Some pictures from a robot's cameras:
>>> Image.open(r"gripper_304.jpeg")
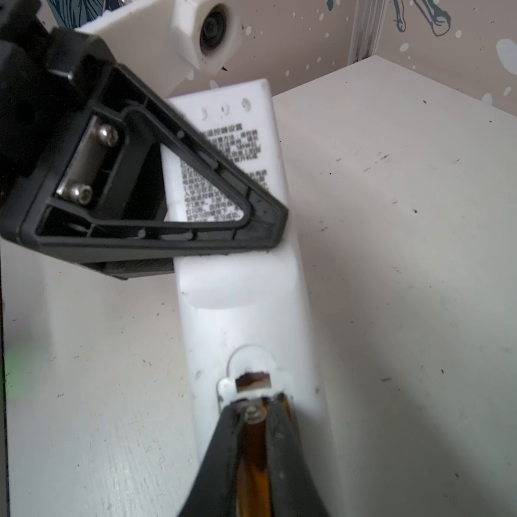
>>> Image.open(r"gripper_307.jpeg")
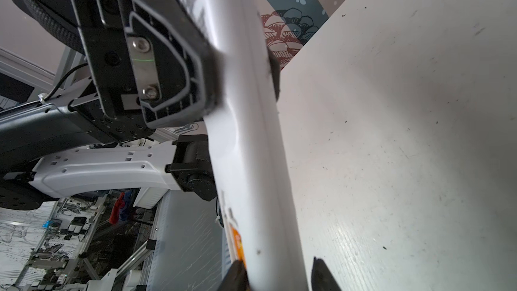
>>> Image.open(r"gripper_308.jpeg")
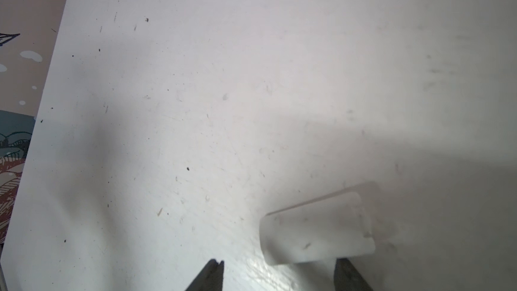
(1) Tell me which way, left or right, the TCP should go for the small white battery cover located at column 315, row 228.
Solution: right
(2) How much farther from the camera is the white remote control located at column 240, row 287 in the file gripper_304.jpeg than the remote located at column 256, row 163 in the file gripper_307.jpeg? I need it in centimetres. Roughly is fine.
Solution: 4 centimetres
